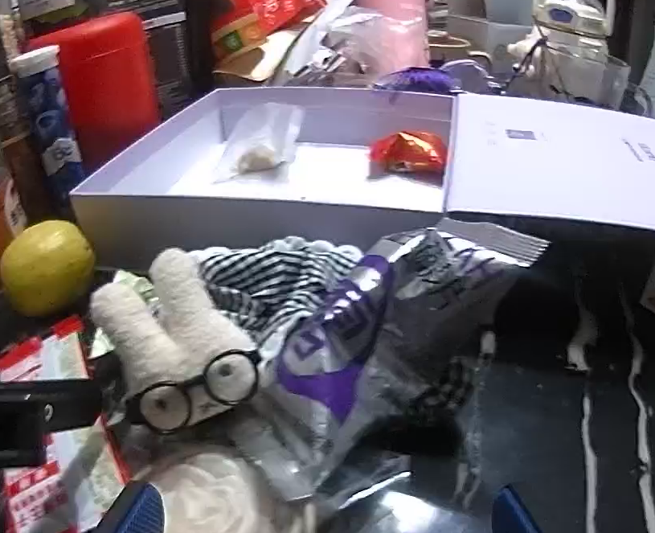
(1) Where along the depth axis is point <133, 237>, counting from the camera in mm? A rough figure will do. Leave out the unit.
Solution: 280
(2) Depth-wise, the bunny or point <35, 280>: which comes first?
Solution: bunny
